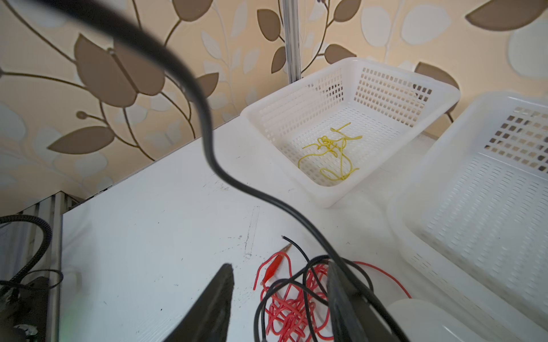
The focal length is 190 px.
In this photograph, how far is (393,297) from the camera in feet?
0.82

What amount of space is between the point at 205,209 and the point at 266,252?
15.0 centimetres

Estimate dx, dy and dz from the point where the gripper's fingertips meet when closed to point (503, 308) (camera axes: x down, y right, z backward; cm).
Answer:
(5.7, 17.9, -5.9)

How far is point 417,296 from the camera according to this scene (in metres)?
0.25

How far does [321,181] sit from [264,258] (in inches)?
6.65

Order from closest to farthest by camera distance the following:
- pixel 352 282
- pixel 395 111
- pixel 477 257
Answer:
pixel 352 282, pixel 477 257, pixel 395 111

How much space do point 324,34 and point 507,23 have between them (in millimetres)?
367

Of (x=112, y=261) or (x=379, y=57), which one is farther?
(x=379, y=57)

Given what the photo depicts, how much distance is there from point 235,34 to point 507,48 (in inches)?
22.04

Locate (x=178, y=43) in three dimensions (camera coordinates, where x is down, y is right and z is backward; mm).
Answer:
(-275, -245, -458)

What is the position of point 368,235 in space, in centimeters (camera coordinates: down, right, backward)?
(10.4, 14.0, -30.6)

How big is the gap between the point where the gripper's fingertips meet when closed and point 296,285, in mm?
197

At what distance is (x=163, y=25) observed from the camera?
16.71 inches

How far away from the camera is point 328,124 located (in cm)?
48.7

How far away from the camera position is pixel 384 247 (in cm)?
29.1

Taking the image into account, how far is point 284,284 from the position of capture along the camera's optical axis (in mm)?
270

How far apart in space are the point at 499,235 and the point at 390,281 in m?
0.17

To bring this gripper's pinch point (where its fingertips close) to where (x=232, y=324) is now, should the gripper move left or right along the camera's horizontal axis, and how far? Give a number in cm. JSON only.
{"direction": "left", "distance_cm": 6.4}

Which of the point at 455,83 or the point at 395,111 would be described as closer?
the point at 455,83

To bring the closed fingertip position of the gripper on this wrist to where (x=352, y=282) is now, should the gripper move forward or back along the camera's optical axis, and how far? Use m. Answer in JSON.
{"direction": "back", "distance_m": 0.022}

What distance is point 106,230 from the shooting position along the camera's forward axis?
0.37 metres

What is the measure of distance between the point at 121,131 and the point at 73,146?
92 millimetres

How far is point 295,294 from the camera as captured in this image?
267mm

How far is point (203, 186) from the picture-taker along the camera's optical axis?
1.361 ft

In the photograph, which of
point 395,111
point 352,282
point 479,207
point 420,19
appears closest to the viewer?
point 352,282

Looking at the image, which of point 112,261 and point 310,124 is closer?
point 112,261

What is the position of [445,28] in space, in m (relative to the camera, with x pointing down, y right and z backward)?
(-0.235, 0.299, -0.349)
